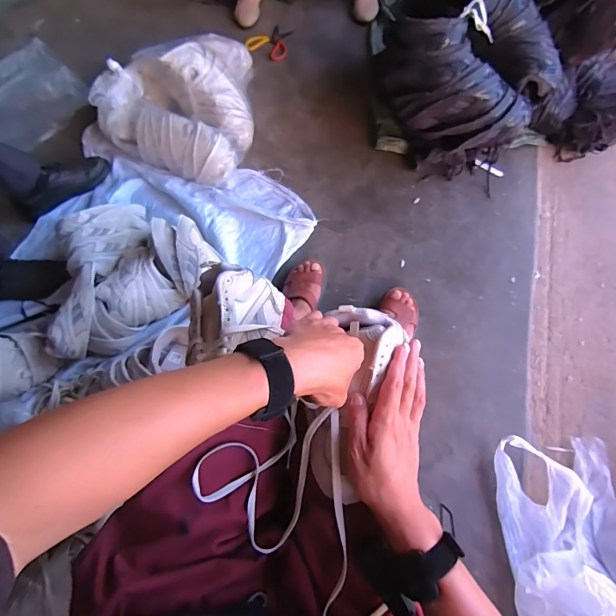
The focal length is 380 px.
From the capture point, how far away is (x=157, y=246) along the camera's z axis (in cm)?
86.2

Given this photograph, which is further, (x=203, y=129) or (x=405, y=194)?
(x=405, y=194)

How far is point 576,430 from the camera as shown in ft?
2.85

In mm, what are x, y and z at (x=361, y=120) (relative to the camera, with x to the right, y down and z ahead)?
(167, -587, 1195)

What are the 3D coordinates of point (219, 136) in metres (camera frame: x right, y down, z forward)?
(-0.233, -0.454, 1.008)

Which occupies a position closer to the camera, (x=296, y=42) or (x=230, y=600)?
(x=230, y=600)

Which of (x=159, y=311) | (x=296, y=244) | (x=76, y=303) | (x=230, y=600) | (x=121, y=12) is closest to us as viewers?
(x=230, y=600)

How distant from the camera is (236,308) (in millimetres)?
450

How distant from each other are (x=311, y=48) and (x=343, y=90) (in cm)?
21.9

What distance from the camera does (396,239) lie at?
3.509 ft

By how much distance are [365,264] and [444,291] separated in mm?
217

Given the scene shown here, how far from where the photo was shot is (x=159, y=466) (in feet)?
0.84

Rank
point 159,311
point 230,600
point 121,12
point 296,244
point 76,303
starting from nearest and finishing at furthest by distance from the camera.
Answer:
point 230,600 → point 76,303 → point 159,311 → point 296,244 → point 121,12

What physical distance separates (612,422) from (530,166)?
733mm

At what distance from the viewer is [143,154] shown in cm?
106.2

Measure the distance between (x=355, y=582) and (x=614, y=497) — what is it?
28.63 inches

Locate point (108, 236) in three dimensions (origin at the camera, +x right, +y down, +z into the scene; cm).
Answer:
(-48.4, -17.2, 92.7)

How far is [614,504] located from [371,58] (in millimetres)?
1388

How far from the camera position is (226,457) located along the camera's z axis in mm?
429

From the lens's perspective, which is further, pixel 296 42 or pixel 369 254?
pixel 296 42

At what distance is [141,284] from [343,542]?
67.1cm

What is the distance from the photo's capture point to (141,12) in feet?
4.26

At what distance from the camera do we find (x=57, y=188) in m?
1.00
